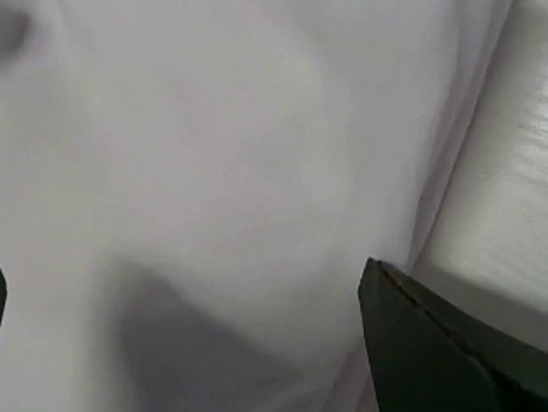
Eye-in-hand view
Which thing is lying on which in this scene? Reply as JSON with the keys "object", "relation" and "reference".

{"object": "white cloth", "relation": "on", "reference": "pale surface"}

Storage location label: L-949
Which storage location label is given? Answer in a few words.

L-949

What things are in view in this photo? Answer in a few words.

White cloth, pale surface, dark gripper tips

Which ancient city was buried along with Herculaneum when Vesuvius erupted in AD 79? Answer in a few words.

Pompeii

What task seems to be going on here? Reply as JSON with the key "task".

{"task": "handling a white cloth"}

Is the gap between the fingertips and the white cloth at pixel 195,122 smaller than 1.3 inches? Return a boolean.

False

